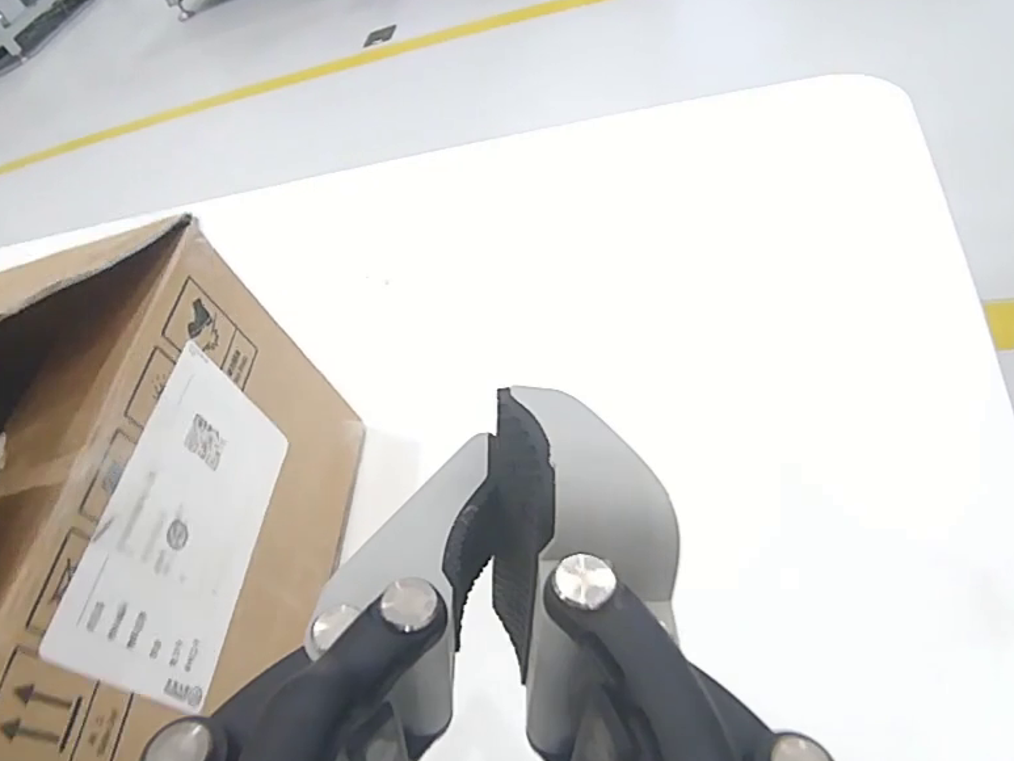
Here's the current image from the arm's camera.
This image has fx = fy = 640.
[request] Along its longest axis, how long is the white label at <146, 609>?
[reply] 12.1 cm.
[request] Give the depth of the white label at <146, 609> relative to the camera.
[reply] 22.0 cm.
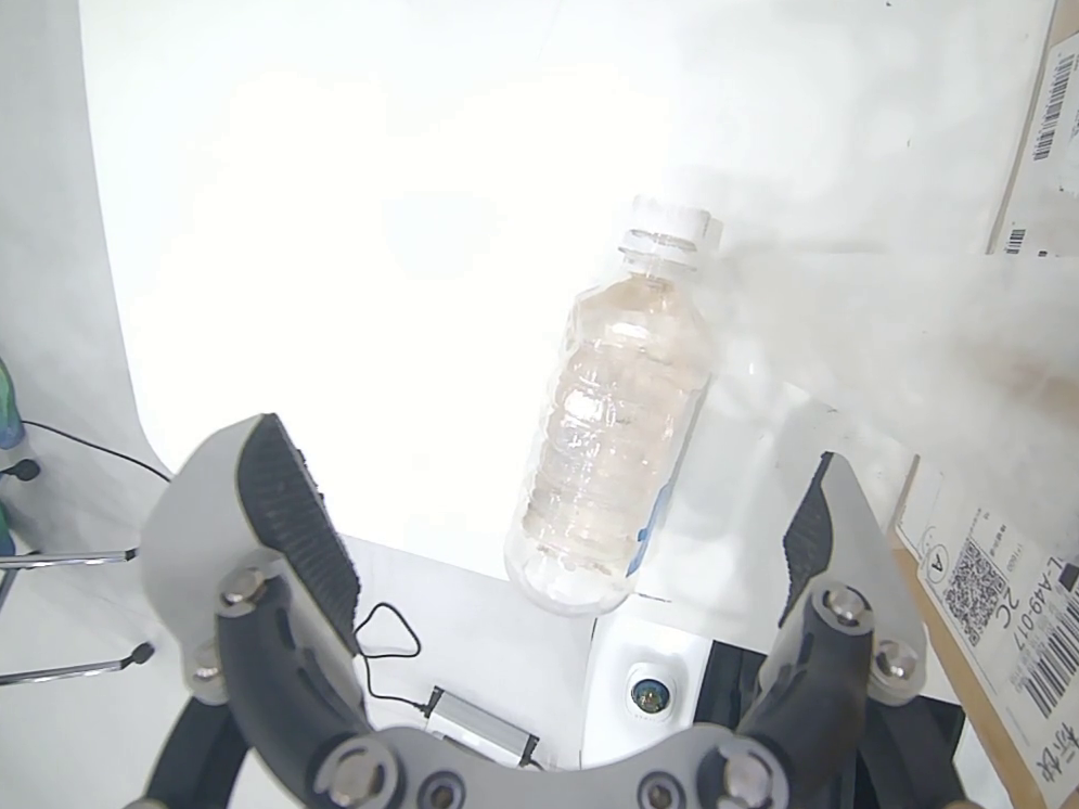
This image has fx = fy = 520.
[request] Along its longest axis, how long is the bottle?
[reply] 17.5 cm.
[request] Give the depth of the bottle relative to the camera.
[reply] 19.5 cm.
